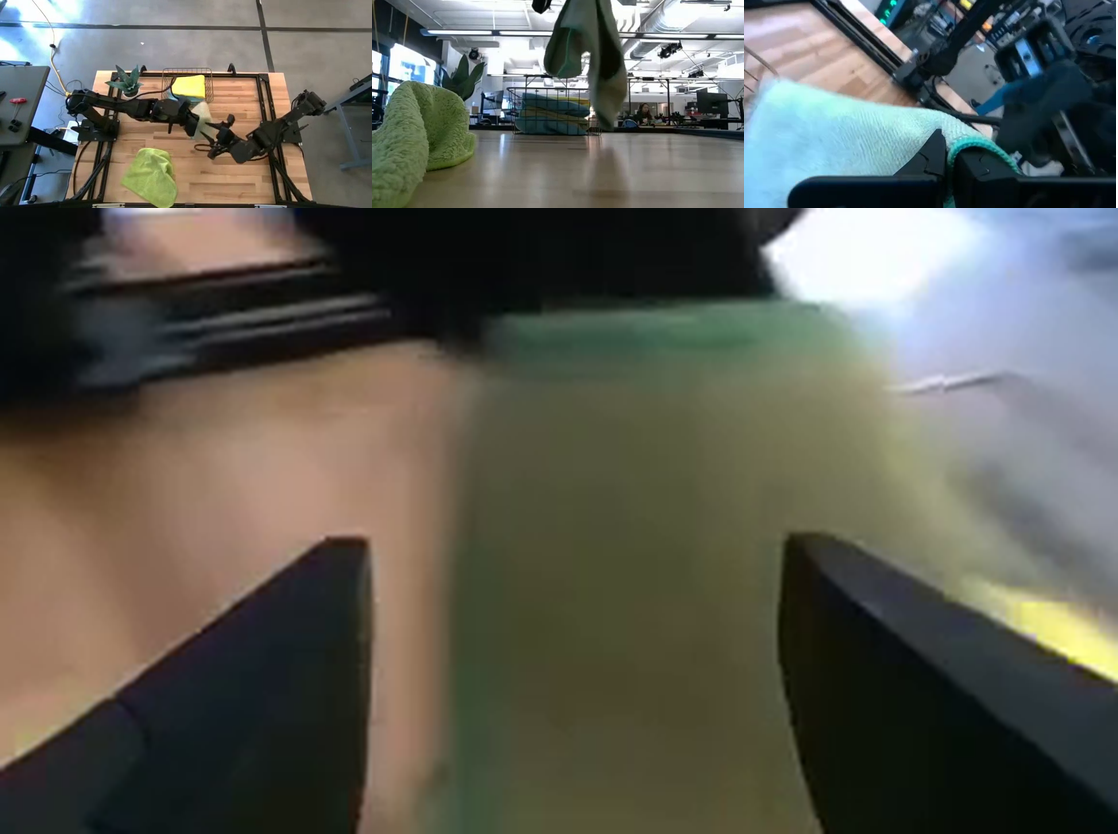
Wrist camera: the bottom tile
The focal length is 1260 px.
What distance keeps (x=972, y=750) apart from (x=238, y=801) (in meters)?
0.04

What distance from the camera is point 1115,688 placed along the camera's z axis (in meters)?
0.08

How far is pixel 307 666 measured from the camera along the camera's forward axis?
0.08 metres

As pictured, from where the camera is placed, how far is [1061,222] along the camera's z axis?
136.98 inches

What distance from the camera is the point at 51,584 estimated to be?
20.85 inches

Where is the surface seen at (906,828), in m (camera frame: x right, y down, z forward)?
(0.023, 0.020, 0.087)

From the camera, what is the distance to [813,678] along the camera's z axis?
101 mm

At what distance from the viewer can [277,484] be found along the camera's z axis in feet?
2.00

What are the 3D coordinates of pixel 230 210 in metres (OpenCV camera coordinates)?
(-0.214, -0.202, 0.790)

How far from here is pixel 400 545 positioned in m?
0.59

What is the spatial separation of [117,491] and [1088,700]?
55.7 centimetres

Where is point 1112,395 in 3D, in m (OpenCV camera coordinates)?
(1.177, -0.276, 2.757)

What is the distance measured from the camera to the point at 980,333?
9.434 feet

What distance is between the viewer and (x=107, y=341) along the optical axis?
629mm
